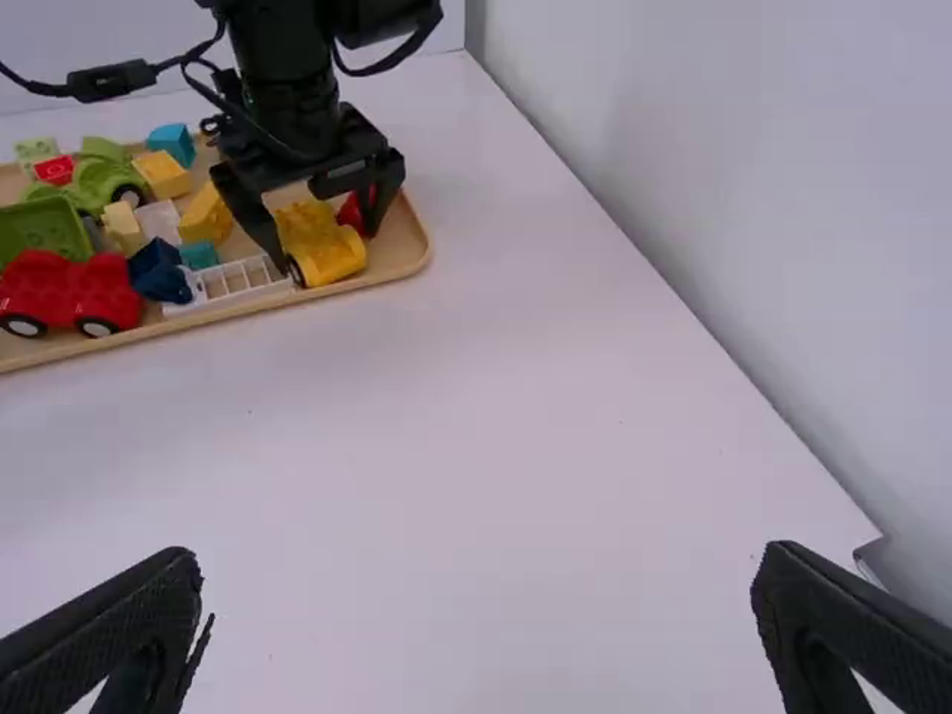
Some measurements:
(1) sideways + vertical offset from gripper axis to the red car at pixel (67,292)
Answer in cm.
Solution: left by 29.6; down by 6.1
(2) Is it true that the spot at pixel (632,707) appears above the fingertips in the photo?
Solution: no
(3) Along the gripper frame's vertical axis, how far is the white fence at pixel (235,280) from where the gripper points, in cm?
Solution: down by 6.6
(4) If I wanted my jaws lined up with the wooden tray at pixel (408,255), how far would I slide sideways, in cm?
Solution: left by 6.2
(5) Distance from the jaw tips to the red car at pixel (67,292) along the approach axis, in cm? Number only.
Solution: 32.3
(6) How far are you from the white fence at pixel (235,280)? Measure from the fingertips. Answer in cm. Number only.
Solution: 41.7
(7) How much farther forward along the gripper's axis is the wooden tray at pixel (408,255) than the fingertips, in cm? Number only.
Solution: 42.2
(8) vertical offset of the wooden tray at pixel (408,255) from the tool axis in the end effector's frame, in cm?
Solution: down by 6.2
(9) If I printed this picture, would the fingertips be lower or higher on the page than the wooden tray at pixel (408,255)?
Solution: lower
